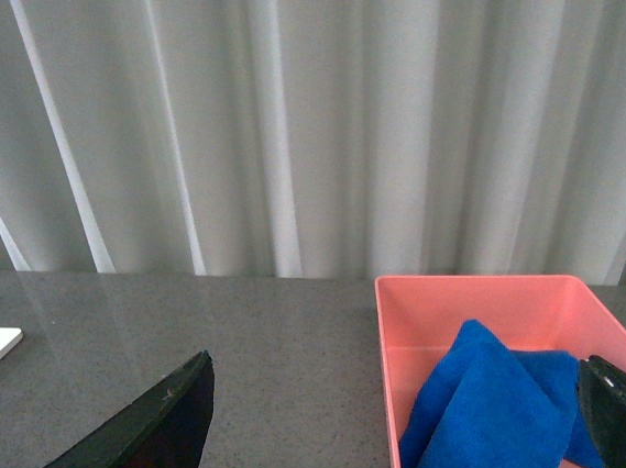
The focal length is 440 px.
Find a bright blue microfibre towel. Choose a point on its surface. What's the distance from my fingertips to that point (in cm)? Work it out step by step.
Where the fingertips would meet: at (386, 367), depth ≈ 10.0 cm
Bright blue microfibre towel: at (485, 439), depth ≈ 33.7 cm
Forward = object depth − fingertip depth = 33.7 − 10.0 = 23.7 cm
Right of the fingertips ≈ 9.5 cm
Down from the fingertips ≈ 11.0 cm
Straight-line distance = √(forward² + right² + down²) = √(23.7² + 9.5² + 11.0²) = 27.8 cm
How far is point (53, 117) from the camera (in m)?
0.597
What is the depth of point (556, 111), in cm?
58.0
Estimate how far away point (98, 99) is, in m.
0.609
